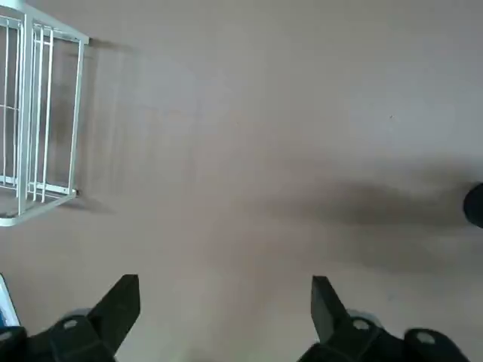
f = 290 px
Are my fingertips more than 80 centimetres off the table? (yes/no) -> no
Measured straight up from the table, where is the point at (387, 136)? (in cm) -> 0.0
